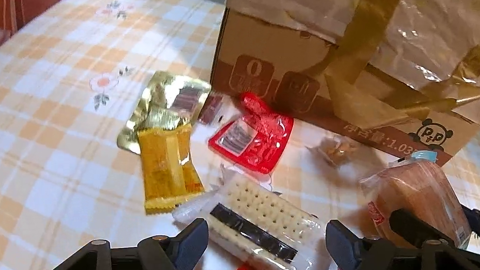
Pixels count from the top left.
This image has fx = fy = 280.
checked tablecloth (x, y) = (49, 129)
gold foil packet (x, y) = (167, 104)
